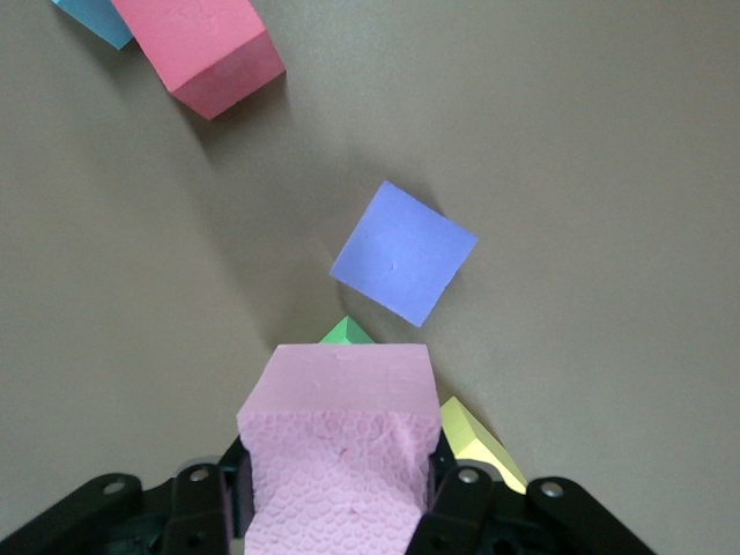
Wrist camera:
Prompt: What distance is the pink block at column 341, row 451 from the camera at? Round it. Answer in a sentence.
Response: Looking through the camera, the pink block at column 341, row 451 is about 12 cm away.

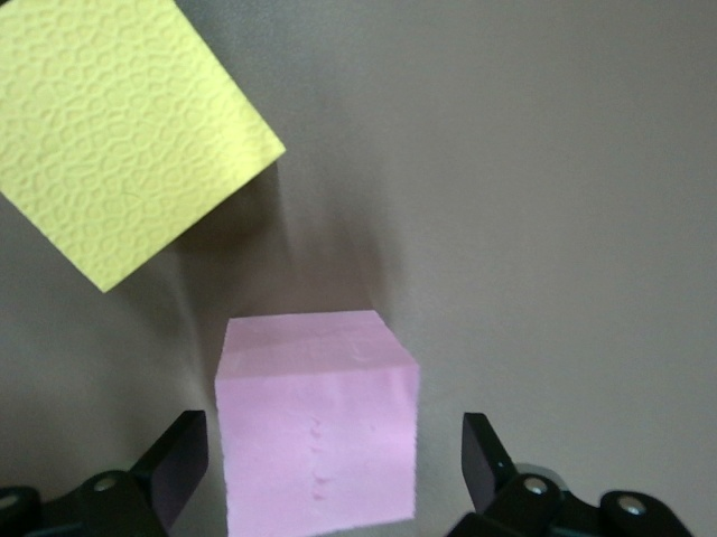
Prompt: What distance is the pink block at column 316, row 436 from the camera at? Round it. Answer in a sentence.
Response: Looking through the camera, the pink block at column 316, row 436 is about 13 cm away.

